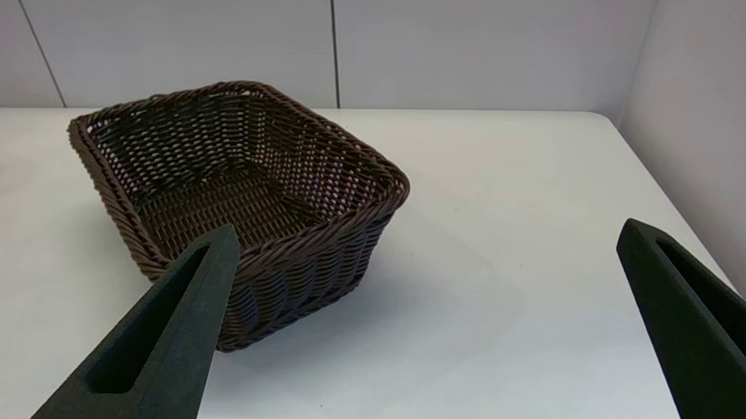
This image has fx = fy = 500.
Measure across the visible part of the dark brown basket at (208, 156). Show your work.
Physical size ≈ 20.3 cm
Edges: (130, 250), (348, 133)
Size in the image = √((348 - 130)² + (250 - 133)²) = 247 px
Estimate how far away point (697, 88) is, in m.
0.54
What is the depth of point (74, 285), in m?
0.44
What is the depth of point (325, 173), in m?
0.46
